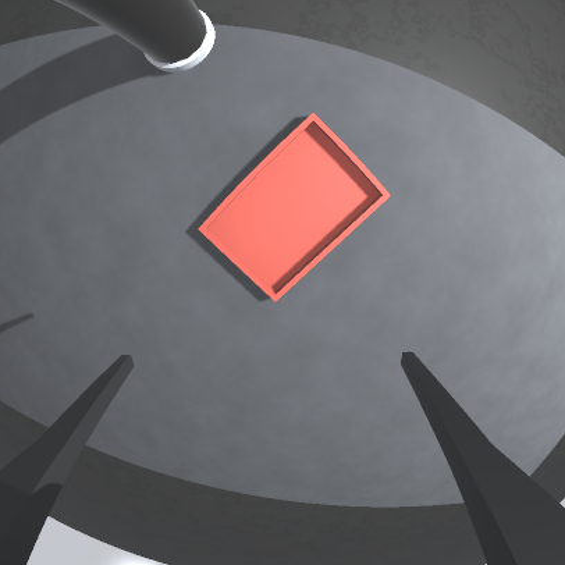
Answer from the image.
Input: What's the camera's distance to the tray at (x=294, y=208)?
Output: 14.3 inches
Input: Determine whether the spot at pixel (x=74, y=25) or the spot at pixel (x=274, y=227) is closer to the camera.
Output: the spot at pixel (x=274, y=227)
Input: Is the spot at pixel (x=327, y=41) nearer than 90 inches to the camera or not? Reply YES or NO.
Output: YES
Input: The spot at pixel (x=266, y=338) is how far from the camera?
Output: 16.7 inches
Input: what depth is the spot at pixel (x=215, y=134) at
Output: 13.4 inches
Input: Give the depth of the spot at pixel (x=490, y=80) relative to the camera.
Output: 39.6 inches
Input: Say whether the spot at pixel (x=560, y=228) is located less than 25 inches from the camera that shot this. Reply YES or NO.
Output: YES
